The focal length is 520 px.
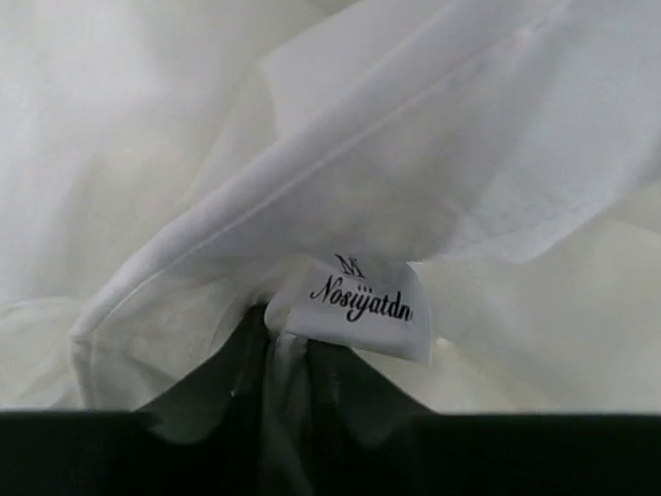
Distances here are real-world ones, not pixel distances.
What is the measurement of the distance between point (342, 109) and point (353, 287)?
4.2cm

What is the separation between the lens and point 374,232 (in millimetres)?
135

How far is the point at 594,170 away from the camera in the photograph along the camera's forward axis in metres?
0.14

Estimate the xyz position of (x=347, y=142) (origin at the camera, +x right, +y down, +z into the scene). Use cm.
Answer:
(0.4, -2.5, 12.3)

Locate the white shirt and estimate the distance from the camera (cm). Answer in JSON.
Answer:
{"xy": [467, 93], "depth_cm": 12.6}

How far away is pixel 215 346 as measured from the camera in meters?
0.14

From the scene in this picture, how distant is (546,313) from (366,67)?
9.0 centimetres

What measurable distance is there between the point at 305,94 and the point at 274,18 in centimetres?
1.9

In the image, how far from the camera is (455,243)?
143 mm

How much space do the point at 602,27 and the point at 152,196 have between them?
0.12 metres

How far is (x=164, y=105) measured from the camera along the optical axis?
129 millimetres

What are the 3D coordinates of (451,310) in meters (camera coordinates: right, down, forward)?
(0.035, 0.018, 0.155)

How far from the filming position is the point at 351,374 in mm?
96

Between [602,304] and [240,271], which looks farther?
[602,304]

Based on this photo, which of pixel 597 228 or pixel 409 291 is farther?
pixel 597 228

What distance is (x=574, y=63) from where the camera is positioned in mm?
131

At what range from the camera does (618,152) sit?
13.8 cm
